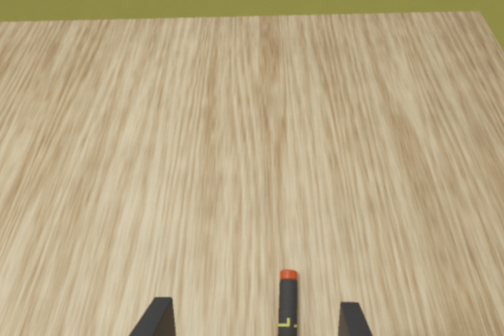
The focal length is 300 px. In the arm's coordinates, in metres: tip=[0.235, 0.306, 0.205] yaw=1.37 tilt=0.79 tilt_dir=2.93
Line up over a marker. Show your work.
Marker: at (287, 317)
Spot straight below the gripper: (266, 334)
Error right in the picture: about 0.020 m
Error up in the picture: about 0.014 m
Picture right, in the arm's axes = (cos(yaw), sin(yaw)) = (cos(1.37), sin(1.37)) = (0.199, 0.980)
Picture up, in the arm's axes = (-sin(yaw), cos(yaw)) = (-0.980, 0.199)
Move = error right * picture right + error up * picture up = 0.020 * (0.199, 0.980) + 0.014 * (-0.980, 0.199) = (-0.010, 0.022) m
Target = tip + move = (0.235, 0.306) + (-0.010, 0.022) = (0.225, 0.328) m
Distance to move = sqrt((-0.010)^2 + 0.022^2) = 0.024 m
Lined up already (within 0.02 m)? 0.024 >= 0.02, so no
